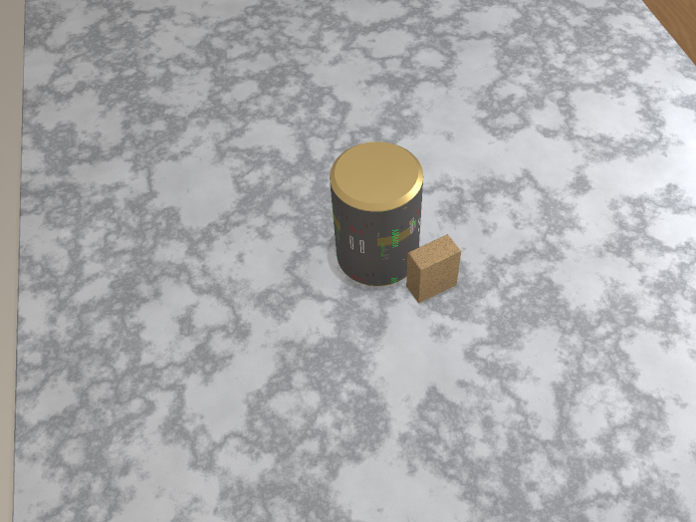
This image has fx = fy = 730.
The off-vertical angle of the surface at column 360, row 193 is 90°.
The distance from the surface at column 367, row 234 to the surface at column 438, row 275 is 2.9 inches.
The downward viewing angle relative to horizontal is 54°.
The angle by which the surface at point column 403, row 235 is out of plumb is 0°.
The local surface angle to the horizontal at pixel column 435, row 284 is 90°.
